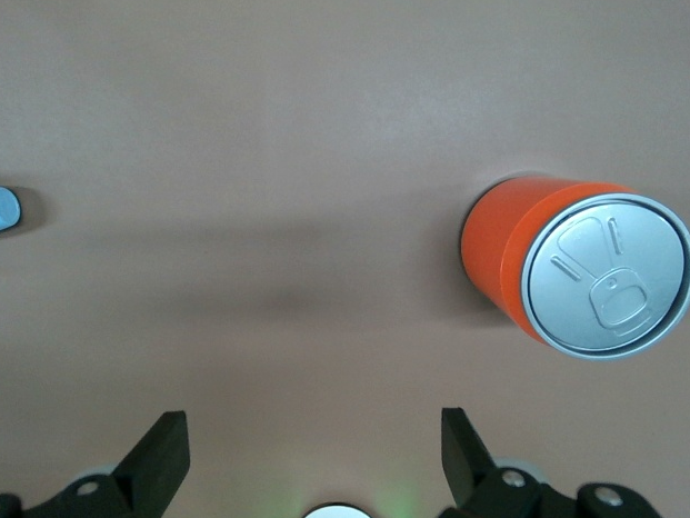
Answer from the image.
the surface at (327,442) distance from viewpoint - 667 mm
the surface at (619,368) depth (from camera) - 629 mm
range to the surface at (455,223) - 587 mm
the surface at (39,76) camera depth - 553 mm
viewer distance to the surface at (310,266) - 603 mm
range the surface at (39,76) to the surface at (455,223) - 580 mm
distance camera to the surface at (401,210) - 583 mm
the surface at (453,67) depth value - 541 mm
